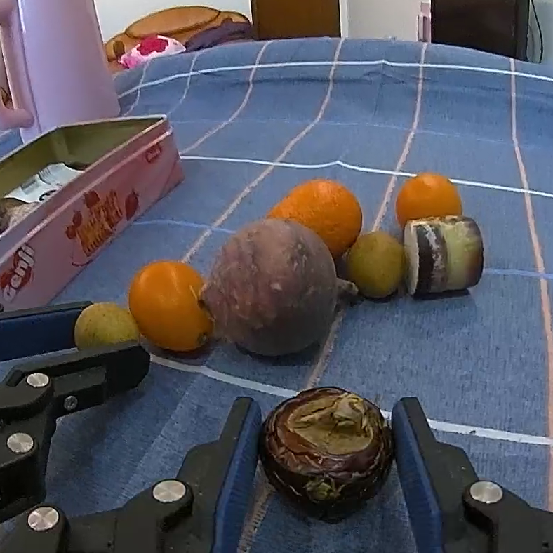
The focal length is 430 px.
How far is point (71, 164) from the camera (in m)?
0.34
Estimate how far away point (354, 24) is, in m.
3.52
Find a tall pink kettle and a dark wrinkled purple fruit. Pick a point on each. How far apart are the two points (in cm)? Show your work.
Tall pink kettle: at (58, 75), depth: about 37.4 cm
Dark wrinkled purple fruit: at (327, 445), depth: about 10.5 cm
Gap in the image plane: about 41.7 cm
Depth gap = 37.4 - 10.5 = 26.9 cm
Straight-line distance = sqrt(gap in the image plane^2 + depth gap^2) = sqrt(41.7^2 + 26.9^2) = 49.6 cm
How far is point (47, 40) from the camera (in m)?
0.34
